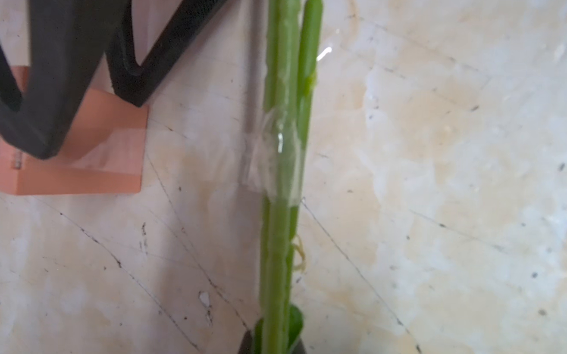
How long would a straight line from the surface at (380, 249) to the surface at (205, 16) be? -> Straight-line distance, the surface at (380, 249) to the surface at (205, 16): 0.106 metres.
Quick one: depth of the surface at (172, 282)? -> Seen from the camera, the surface at (172, 282) lies at a depth of 0.141 metres.
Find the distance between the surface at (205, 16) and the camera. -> The depth at the surface at (205, 16) is 0.110 metres.
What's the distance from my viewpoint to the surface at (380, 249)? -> The estimated depth of the surface at (380, 249) from the camera is 0.110 metres.
